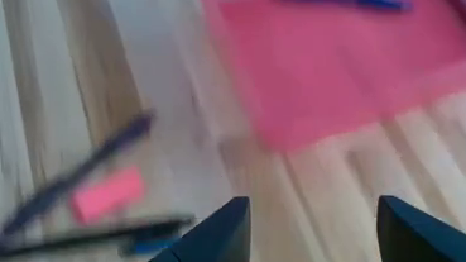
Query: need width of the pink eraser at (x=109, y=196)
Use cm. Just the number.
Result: 2.2
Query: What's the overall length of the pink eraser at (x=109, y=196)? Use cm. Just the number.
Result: 5.0
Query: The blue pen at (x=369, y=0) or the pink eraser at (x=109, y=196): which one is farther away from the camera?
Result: blue pen
